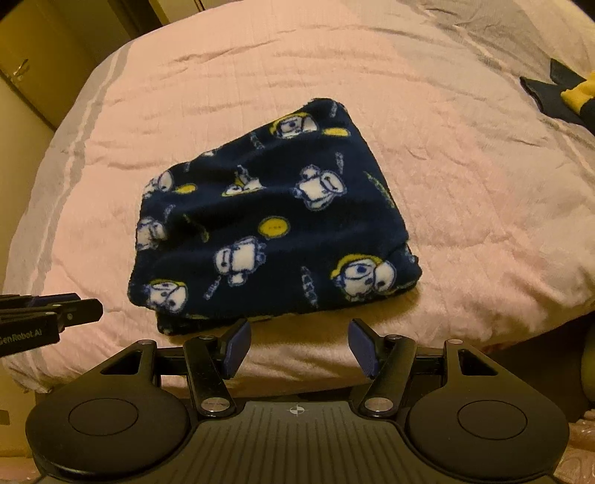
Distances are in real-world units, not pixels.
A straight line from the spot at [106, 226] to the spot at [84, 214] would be 10.3 cm long.
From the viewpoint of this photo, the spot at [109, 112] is 56.3 cm away.
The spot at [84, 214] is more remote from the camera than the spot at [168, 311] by 18.5 cm.
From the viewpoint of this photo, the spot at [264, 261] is 25.5 cm away.
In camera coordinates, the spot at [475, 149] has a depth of 35.2 cm.
